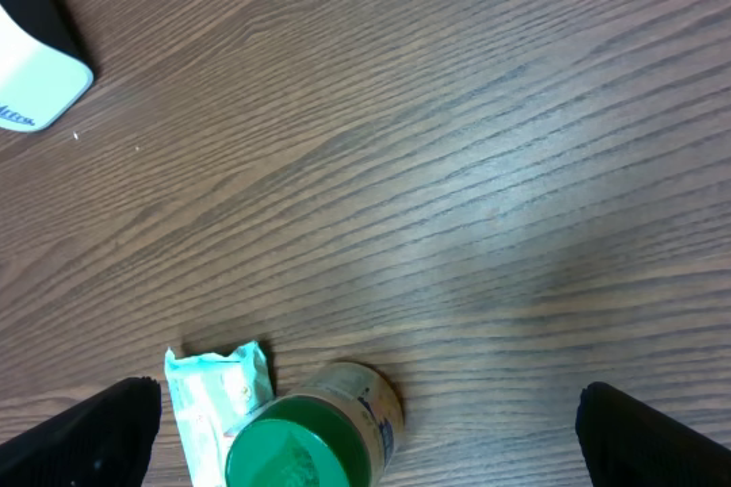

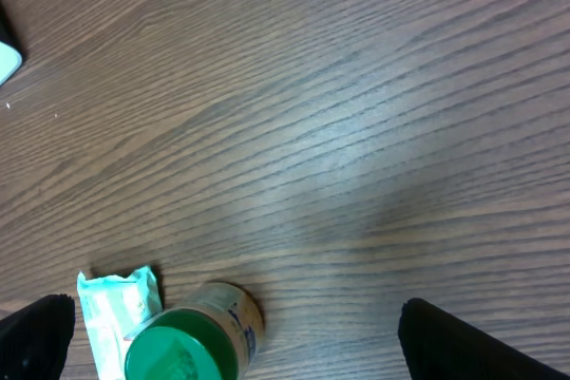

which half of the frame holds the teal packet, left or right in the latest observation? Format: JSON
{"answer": "left"}
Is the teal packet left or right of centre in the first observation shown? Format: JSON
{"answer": "left"}
